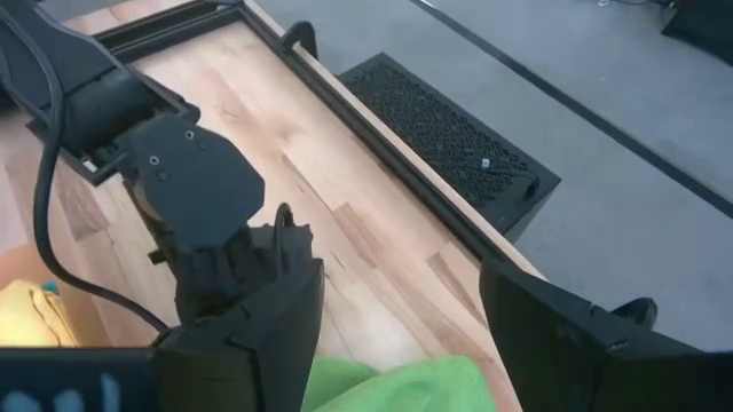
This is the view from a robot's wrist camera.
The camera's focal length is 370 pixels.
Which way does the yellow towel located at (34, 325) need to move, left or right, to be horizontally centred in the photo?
Right.
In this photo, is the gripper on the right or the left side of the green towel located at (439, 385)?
Left.
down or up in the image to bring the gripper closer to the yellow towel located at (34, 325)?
Down.
